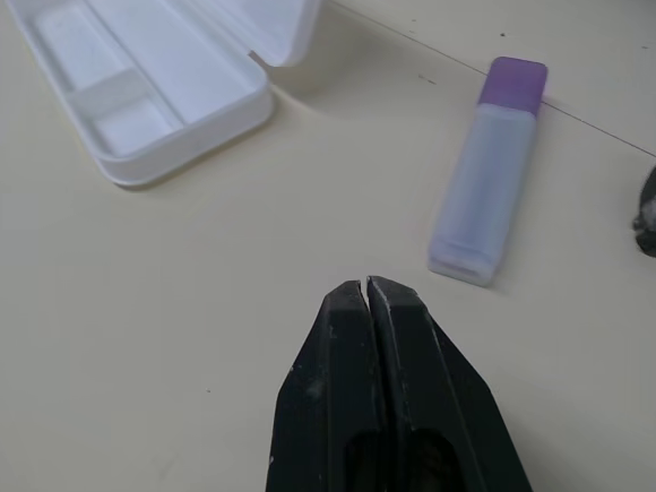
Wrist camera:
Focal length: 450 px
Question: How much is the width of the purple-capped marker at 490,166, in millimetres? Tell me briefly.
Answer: The purple-capped marker at 490,166 measures 32 mm across.

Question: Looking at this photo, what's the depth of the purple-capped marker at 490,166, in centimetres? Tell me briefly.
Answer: The purple-capped marker at 490,166 lies at roughly 21.3 cm from the camera.

